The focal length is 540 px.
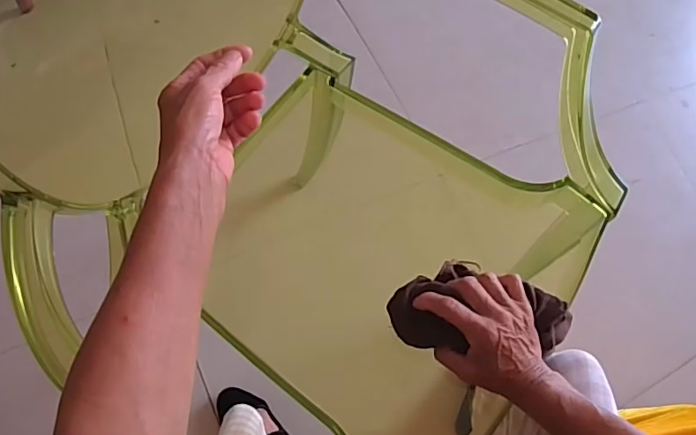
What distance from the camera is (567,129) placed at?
1.857 ft

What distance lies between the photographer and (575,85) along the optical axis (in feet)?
1.744

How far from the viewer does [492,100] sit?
1209 millimetres

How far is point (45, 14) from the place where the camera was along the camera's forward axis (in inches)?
52.05

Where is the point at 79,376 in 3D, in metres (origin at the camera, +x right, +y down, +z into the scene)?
(-0.158, 0.091, 0.280)

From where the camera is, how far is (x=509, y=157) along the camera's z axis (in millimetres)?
1159

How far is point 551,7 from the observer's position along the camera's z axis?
0.481 m

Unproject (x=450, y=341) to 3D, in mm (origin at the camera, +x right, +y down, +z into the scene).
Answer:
(99, 118, 505)

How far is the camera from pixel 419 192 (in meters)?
1.108

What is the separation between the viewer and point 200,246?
1.127 ft

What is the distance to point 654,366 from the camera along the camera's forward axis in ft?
3.216
